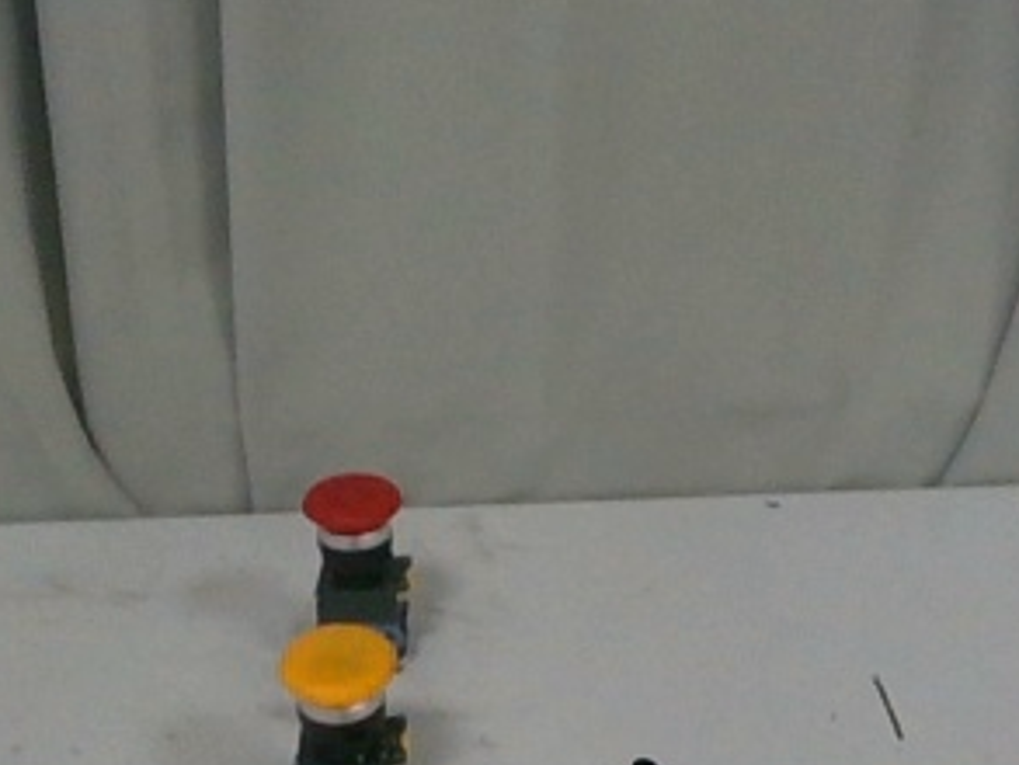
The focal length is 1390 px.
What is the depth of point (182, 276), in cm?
59.2
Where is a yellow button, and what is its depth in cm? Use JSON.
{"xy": [335, 669], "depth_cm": 45.0}
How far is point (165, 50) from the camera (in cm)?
53.2
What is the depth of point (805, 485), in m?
0.674
